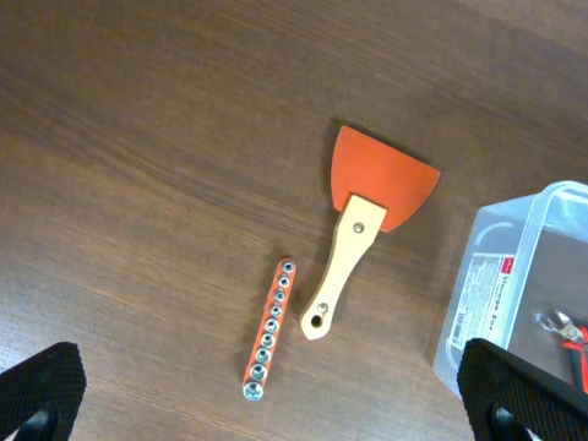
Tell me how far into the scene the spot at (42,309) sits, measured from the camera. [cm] 32.9 cm
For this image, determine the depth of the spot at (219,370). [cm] 34.5 cm
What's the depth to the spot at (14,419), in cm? 6.9 cm
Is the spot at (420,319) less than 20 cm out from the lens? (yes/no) no
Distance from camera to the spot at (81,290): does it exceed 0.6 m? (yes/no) no
